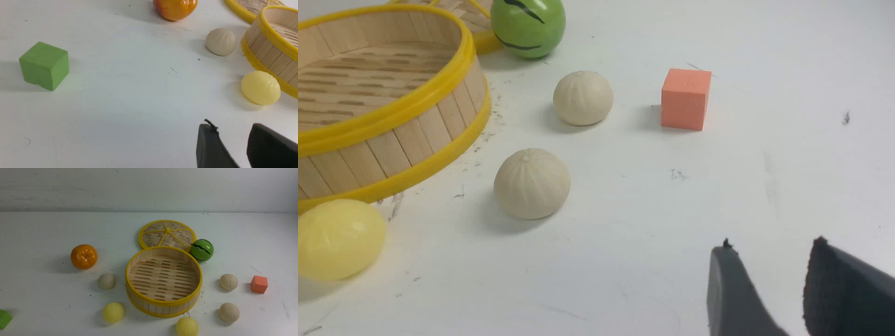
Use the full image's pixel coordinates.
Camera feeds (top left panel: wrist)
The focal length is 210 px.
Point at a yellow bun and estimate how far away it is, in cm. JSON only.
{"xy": [261, 87], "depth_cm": 28.6}
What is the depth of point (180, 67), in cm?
32.2
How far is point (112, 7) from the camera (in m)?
0.393
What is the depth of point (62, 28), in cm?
31.5
